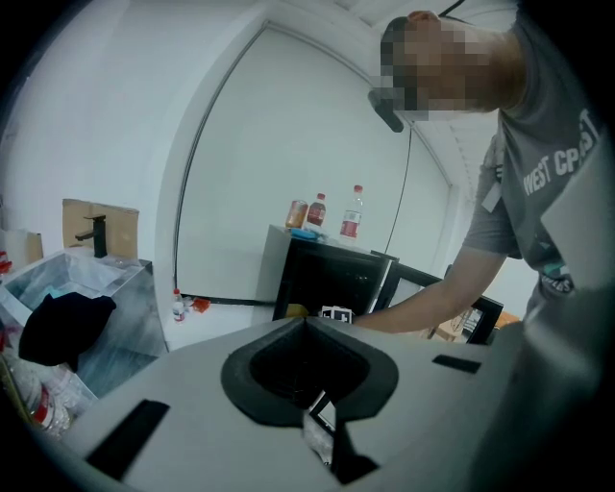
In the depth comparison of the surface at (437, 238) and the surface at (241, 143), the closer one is the surface at (241, 143).
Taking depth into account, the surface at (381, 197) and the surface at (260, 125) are 111.1 cm apart.
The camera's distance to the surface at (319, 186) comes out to 93.4 cm.
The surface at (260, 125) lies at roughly 69.0 cm from the camera.
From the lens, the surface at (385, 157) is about 110.6 cm away.
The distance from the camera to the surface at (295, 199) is 89.2 cm.
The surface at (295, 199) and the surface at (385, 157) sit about 97.1 cm from each other.
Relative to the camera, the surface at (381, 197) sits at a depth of 119.2 cm.
